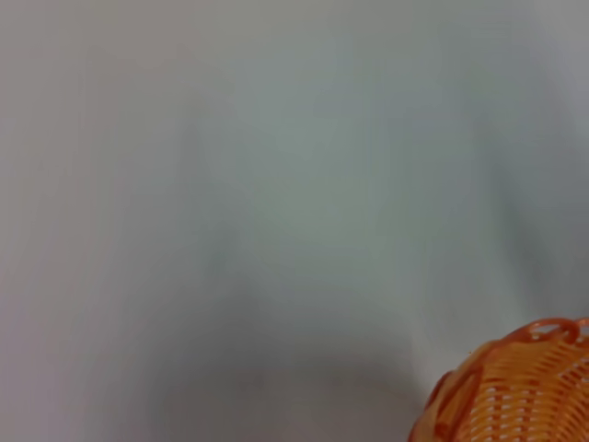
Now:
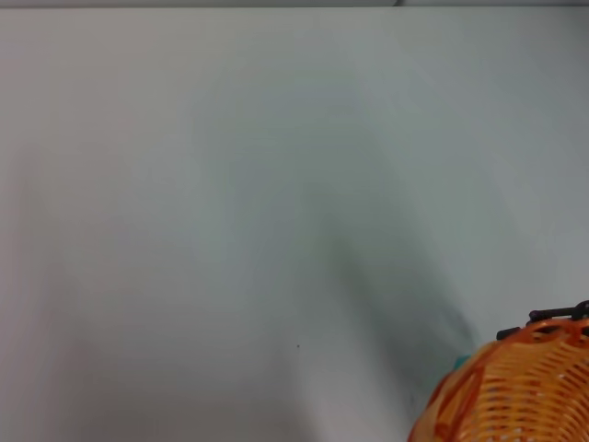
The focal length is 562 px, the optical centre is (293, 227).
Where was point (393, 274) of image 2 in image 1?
[571, 227]
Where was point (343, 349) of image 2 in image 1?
[515, 305]
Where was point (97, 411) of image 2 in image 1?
[267, 350]
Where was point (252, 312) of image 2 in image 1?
[417, 261]
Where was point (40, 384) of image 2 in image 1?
[214, 321]
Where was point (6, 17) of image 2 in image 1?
out of view
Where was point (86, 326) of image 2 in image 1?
[255, 267]
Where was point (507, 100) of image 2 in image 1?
out of view
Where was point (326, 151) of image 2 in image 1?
[496, 90]
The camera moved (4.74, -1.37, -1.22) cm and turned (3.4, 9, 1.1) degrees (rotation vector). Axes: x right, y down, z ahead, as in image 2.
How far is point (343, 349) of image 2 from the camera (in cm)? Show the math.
Match in image 1: (515, 305)
Lens distortion: small
Without the rotation = (515, 305) rotated by (-3.4, -9, -1.1) degrees = (421, 332)
Shift in x = 421 - 343 = 78 px
Pixels from centre = 421 - 293 = 128 px
Depth = (focal length * move right - pixels from centre * move ahead) / shift = (562 * 4.74 - 128 * (-1.22)) / 78 = (2663.88 - (-156.16)) / 78 = 2820.04 / 78 = 36.2 cm
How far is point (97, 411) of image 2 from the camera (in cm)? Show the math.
Match in image 1: (267, 350)
Lens distortion: small
Without the rotation = (267, 350) rotated by (-3.4, -9, -1.1) degrees = (179, 390)
Shift in x = 179 - 97 = 82 px
Pixels from centre = 179 - 293 = -114 px
Depth = (focal length * move right - pixels from centre * move ahead) / shift = (562 * 4.74 - (-114) * (-1.22)) / 82 = (2663.88 - 139.08) / 82 = 2524.8 / 82 = 30.8 cm
